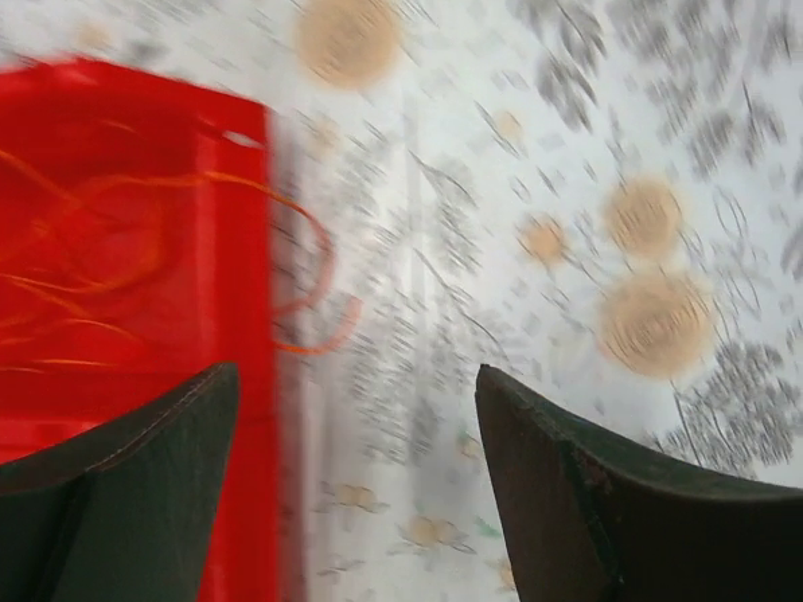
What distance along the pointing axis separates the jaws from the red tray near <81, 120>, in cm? Estimated 9 centimeters.
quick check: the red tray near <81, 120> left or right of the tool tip left
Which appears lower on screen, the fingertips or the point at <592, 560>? In the picture, the point at <592, 560> appears lower than the fingertips.
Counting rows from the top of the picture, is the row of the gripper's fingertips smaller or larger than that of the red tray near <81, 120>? The row number is larger for the gripper's fingertips.
